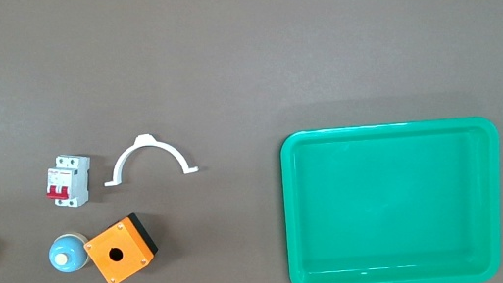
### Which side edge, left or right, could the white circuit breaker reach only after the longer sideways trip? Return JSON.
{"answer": "right"}

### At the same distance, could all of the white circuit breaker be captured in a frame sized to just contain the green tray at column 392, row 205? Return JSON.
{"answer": "yes"}

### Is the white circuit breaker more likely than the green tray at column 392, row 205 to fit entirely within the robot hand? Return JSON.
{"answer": "yes"}

